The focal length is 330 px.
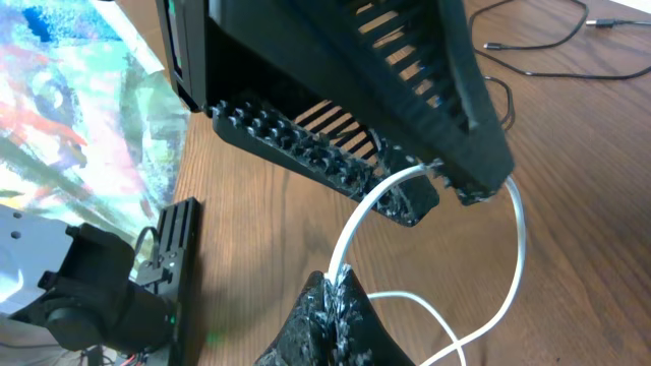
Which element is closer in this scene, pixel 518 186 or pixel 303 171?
pixel 303 171

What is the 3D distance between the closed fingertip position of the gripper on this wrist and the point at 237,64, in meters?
0.07

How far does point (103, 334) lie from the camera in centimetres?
29.2

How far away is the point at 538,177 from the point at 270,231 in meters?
0.33

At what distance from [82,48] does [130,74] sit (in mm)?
95

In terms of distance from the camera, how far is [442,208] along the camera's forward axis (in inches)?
14.94

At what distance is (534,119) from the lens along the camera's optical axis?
1.382 ft

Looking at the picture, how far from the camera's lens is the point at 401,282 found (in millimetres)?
339

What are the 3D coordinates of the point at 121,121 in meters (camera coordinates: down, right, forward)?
(-0.145, -0.490, 0.799)

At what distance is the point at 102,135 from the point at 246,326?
70.2cm

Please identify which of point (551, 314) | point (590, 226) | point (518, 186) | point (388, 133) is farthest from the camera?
point (518, 186)

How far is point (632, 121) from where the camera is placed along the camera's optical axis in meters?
0.37

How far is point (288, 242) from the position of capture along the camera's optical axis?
0.42m

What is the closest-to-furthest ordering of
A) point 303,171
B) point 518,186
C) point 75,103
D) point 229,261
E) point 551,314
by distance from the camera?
1. point 303,171
2. point 551,314
3. point 518,186
4. point 229,261
5. point 75,103

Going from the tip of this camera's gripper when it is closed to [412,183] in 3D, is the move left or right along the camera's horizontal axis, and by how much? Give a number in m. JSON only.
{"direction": "right", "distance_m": 0.032}

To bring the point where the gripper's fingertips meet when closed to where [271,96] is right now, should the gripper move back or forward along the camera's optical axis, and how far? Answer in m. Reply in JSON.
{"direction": "forward", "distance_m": 0.019}

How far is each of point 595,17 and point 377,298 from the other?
55.9 cm

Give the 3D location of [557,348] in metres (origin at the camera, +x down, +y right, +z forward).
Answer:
(0.133, 0.188, 0.260)

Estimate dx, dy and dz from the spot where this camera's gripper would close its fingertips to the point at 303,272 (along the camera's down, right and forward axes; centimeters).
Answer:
(7.2, -2.2, 29.0)

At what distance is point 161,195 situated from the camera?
976 millimetres

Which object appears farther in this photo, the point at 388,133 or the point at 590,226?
the point at 590,226

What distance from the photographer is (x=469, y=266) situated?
1.070 feet

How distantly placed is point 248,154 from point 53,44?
480 millimetres

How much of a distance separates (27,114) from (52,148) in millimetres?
99

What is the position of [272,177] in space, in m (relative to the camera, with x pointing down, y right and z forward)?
(-0.006, -0.079, 0.519)

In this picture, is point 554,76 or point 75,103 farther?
point 75,103

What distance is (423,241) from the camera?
0.36m
